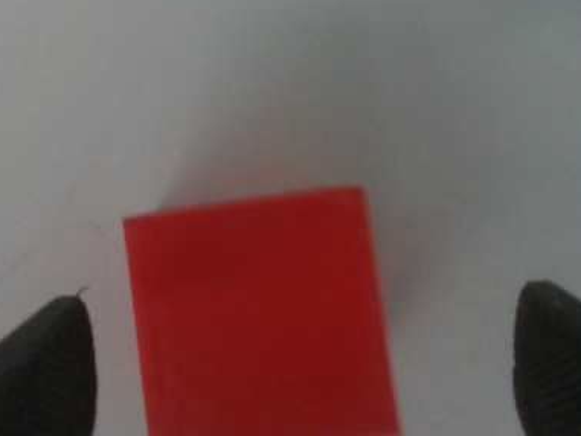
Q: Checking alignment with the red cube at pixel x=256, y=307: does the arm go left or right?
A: left
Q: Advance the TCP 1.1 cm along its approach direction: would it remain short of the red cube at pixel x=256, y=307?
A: yes
